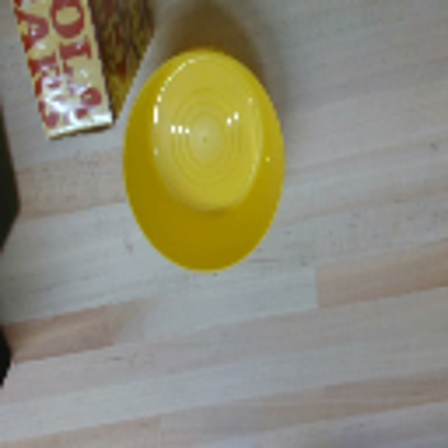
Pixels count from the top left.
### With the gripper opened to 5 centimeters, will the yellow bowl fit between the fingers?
No

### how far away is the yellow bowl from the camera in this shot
The yellow bowl lies at roughly 33.5 centimeters from the camera.

